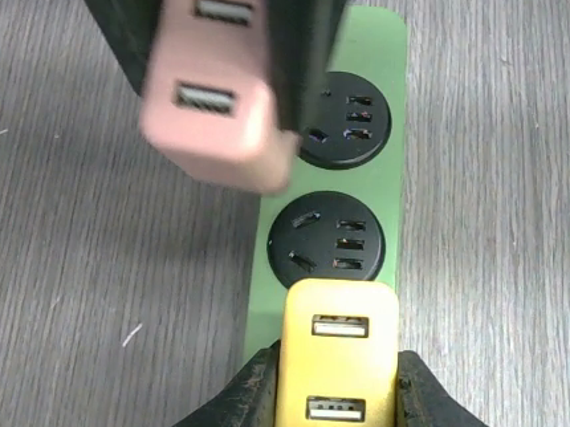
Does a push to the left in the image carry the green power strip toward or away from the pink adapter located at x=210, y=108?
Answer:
toward
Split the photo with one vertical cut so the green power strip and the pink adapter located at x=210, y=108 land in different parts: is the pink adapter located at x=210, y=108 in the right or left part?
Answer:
left
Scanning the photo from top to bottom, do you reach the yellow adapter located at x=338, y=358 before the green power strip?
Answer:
no
